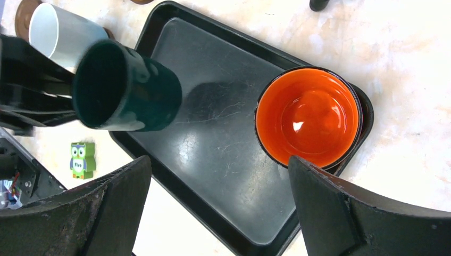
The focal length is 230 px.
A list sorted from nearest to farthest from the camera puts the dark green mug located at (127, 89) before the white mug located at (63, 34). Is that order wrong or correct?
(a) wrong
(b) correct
b
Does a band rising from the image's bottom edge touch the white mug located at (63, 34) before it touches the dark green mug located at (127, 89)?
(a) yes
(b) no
b
